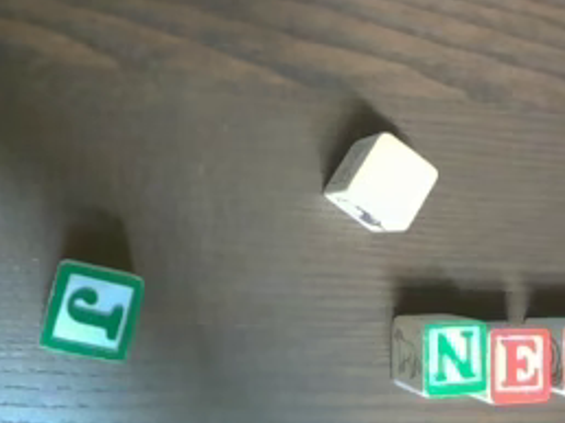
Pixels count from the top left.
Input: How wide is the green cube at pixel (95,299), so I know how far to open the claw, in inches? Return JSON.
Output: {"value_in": 1.1}
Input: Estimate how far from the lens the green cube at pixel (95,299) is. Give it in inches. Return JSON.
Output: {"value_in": 9.8}
